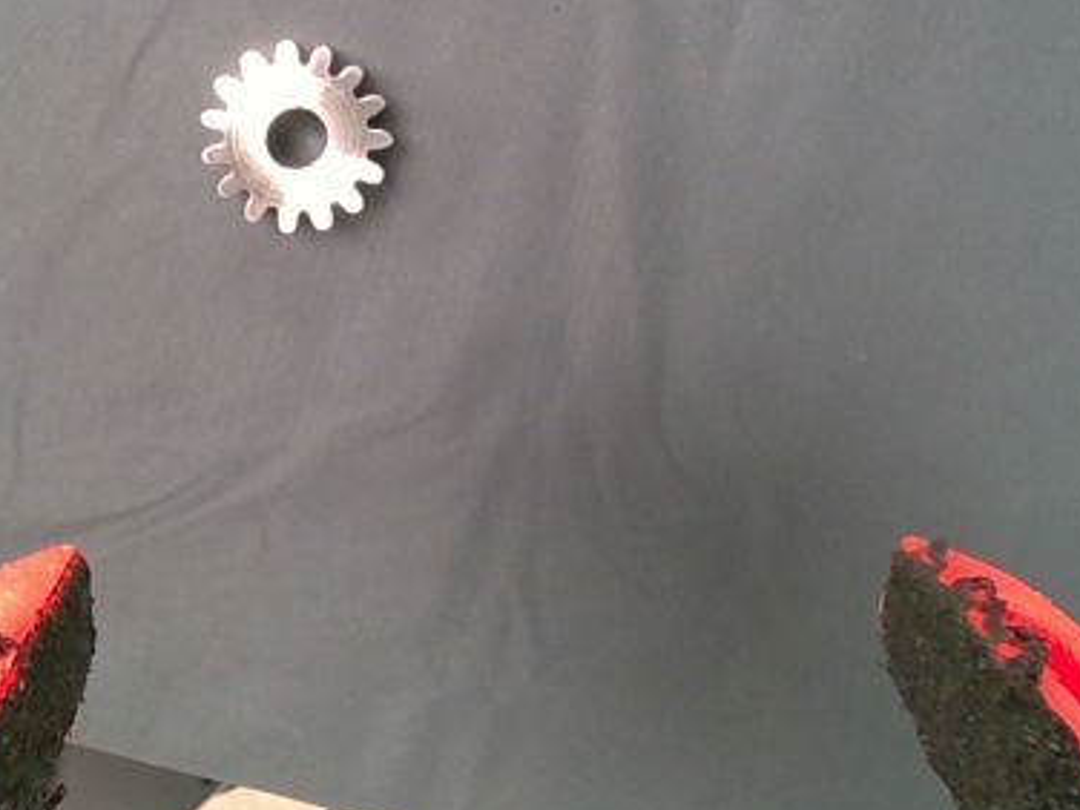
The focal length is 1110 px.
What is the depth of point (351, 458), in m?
0.340
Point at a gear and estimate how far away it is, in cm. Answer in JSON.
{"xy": [280, 87], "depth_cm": 29.3}
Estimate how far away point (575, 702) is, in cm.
35.7
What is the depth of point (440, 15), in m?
0.317
